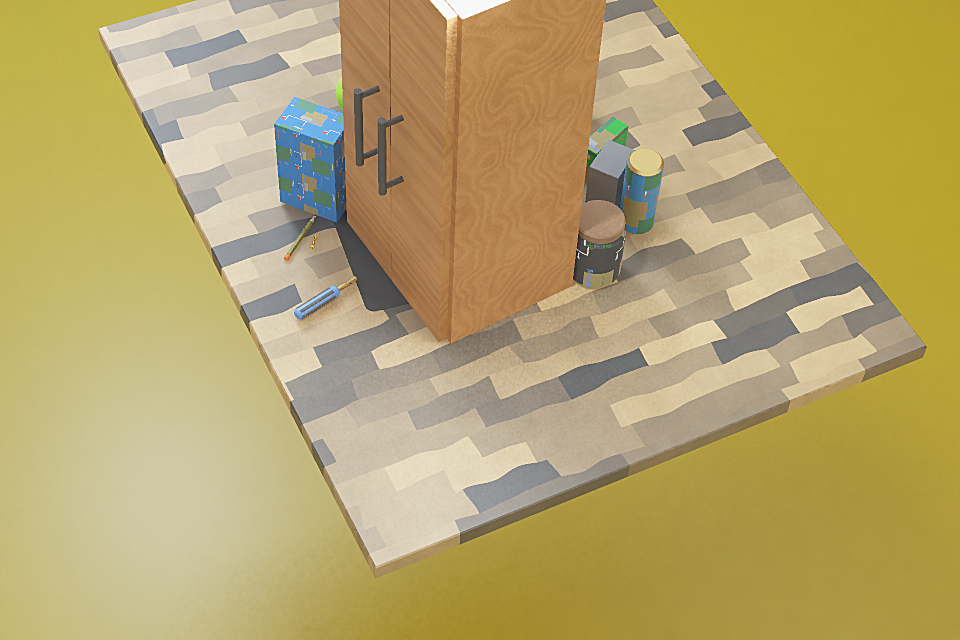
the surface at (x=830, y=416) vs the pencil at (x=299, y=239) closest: pencil at (x=299, y=239)
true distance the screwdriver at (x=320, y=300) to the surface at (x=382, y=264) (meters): 0.11
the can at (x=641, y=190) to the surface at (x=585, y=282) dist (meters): 0.15
